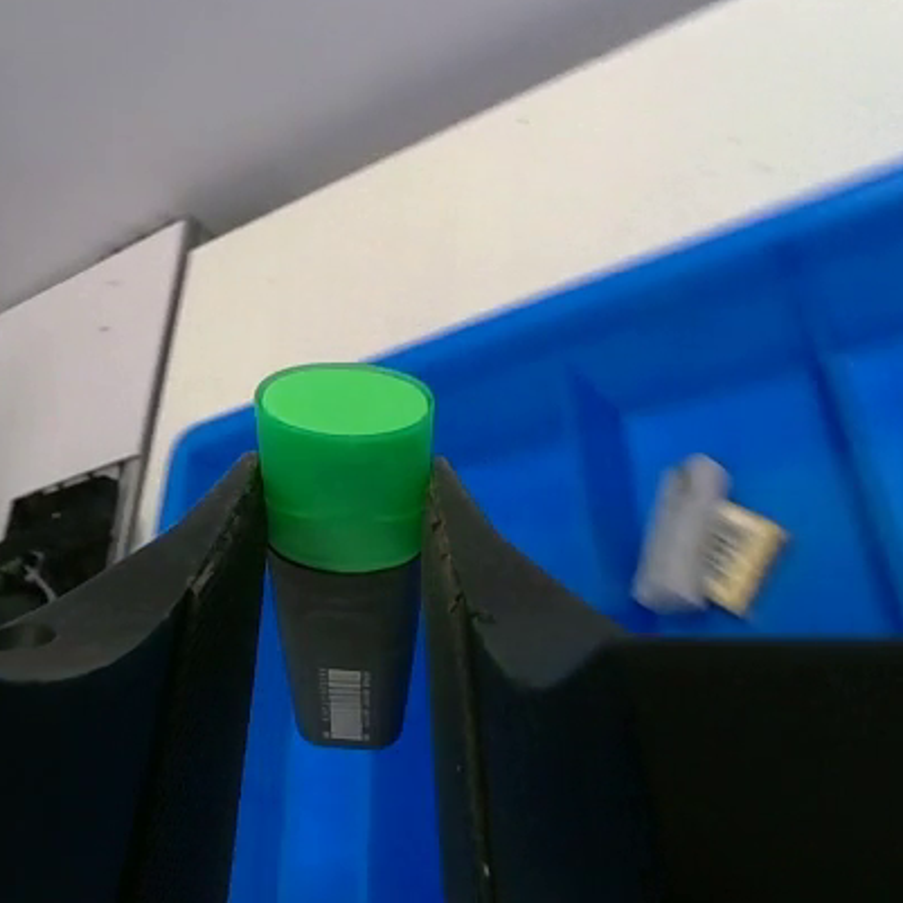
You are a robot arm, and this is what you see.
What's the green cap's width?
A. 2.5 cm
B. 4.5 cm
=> A
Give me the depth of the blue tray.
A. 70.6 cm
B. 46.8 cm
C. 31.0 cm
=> C
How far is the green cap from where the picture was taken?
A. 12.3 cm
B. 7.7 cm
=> A
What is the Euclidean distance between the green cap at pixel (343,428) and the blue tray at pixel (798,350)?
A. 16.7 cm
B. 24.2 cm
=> B
